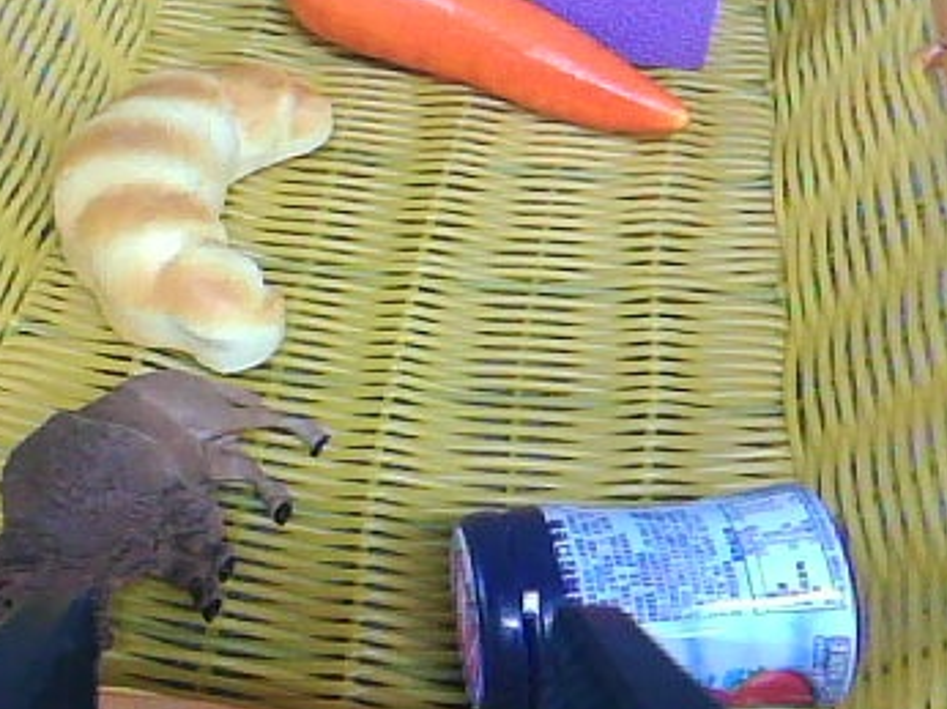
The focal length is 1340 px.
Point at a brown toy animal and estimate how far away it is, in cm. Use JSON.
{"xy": [108, 485], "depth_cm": 31.4}
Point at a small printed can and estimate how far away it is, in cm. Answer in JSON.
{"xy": [734, 581], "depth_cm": 28.1}
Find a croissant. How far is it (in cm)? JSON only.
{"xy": [146, 176], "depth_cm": 36.8}
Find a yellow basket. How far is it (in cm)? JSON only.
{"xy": [789, 291], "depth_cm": 38.9}
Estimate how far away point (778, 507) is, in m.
0.292
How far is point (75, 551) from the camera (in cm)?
30.6
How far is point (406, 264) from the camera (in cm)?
40.0
